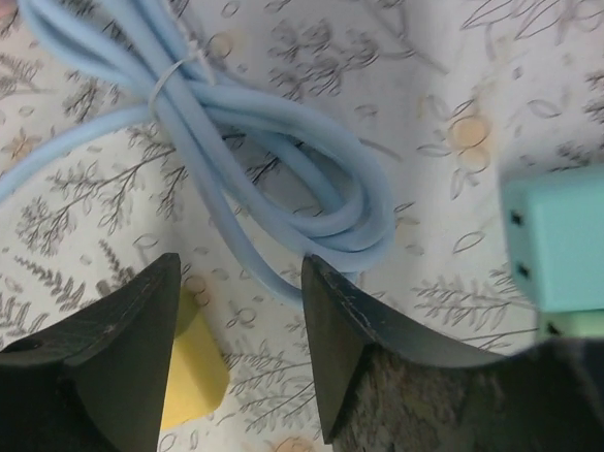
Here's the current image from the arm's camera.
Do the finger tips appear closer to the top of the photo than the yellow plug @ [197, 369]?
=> yes
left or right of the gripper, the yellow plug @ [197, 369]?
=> left
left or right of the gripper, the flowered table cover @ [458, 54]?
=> right
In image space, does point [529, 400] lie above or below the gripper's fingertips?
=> below
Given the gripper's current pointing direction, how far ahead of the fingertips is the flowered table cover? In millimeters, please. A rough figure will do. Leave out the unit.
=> 55
